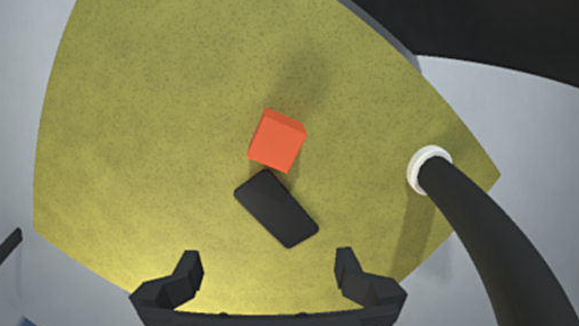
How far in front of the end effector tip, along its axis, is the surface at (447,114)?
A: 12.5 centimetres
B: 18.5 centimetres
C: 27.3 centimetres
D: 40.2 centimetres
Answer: C: 27.3 centimetres
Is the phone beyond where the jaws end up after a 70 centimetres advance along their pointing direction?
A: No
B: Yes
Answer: A: No
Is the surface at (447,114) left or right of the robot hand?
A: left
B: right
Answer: B: right
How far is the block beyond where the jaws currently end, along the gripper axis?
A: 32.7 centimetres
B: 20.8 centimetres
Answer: B: 20.8 centimetres
